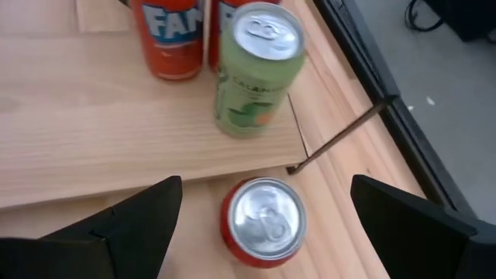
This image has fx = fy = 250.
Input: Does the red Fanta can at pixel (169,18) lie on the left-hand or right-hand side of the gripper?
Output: Left, as far as I can tell.
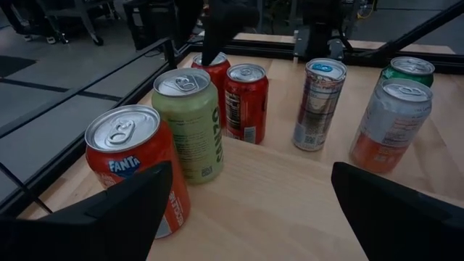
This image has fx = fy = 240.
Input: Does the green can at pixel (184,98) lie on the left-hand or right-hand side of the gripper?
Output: Left, as far as I can tell.
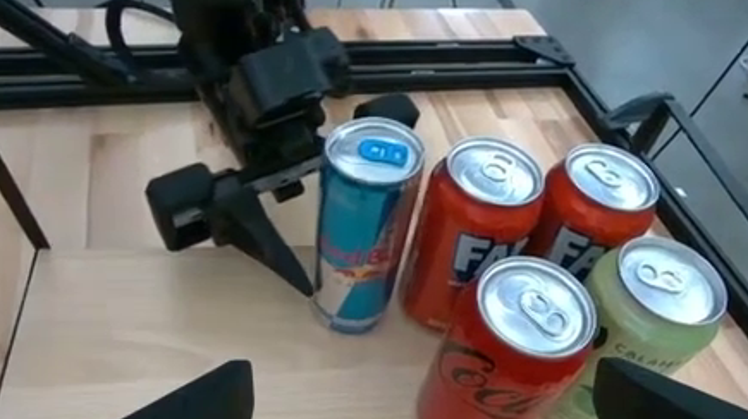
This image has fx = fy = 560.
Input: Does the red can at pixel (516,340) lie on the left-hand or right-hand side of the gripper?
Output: Right, as far as I can tell.
